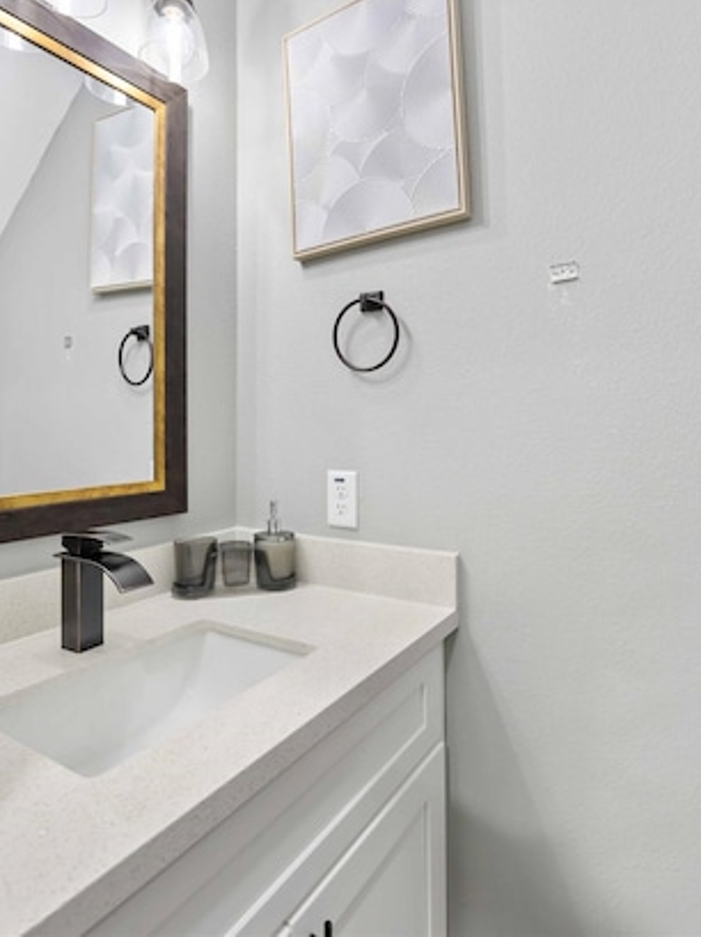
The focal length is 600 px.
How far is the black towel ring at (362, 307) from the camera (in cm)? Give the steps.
Endpoints: (367, 291), (367, 374)
Real size ≈ 16.7 cm
Size in pixels = 374 - 291 = 83 px
Distance = focal length × real size / size in pixels = 600 × 16.7 / 83 = 120.7 cm
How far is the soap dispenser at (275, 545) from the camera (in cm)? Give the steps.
Endpoints: (276, 501), (275, 591)
Real size ≈ 18.9 cm
Size in pixels = √((276 - 275)² + (591 - 501)²) = 90 px
Distance = focal length × real size / size in pixels = 600 × 18.9 / 90 = 126.0 cm
